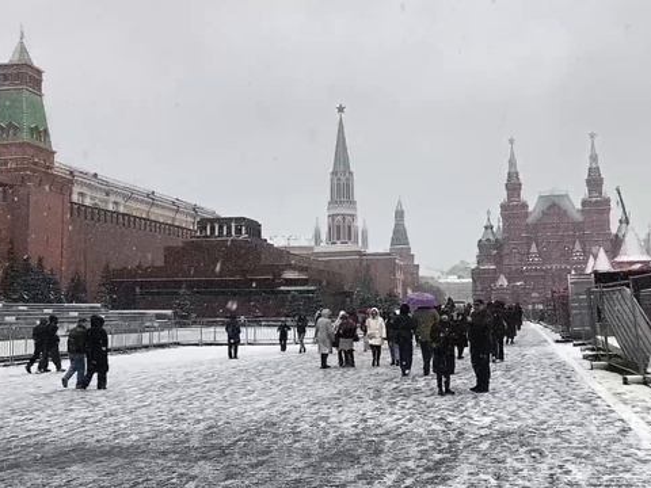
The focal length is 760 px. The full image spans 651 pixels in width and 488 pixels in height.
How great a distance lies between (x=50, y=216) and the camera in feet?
200

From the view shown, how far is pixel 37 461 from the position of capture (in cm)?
735

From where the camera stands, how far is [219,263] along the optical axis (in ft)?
208

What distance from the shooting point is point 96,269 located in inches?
2669

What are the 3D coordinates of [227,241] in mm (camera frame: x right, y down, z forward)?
(-8584, -176, 66245)

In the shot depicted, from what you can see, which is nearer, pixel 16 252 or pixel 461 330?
pixel 461 330

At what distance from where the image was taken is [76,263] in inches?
2553

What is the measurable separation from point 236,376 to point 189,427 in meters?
6.99

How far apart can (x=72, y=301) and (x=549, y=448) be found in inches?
2147

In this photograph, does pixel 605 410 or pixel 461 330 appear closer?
pixel 605 410

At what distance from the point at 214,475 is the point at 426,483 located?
1843mm

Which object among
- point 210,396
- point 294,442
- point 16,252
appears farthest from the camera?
point 16,252

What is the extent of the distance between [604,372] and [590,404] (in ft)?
17.2

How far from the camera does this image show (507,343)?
87.4 feet

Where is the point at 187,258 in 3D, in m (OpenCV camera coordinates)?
(-11.82, 1.22, 65.13)

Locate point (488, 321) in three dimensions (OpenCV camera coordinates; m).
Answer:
(2.69, 1.28, 12.58)

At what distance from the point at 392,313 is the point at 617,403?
29.3ft

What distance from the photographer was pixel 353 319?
68.8ft

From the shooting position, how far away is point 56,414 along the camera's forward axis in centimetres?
1078

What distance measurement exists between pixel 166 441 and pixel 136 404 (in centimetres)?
356

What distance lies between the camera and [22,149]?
60864 mm

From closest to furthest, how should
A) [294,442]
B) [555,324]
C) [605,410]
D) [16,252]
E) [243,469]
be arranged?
[243,469] → [294,442] → [605,410] → [555,324] → [16,252]

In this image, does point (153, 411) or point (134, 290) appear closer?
point (153, 411)
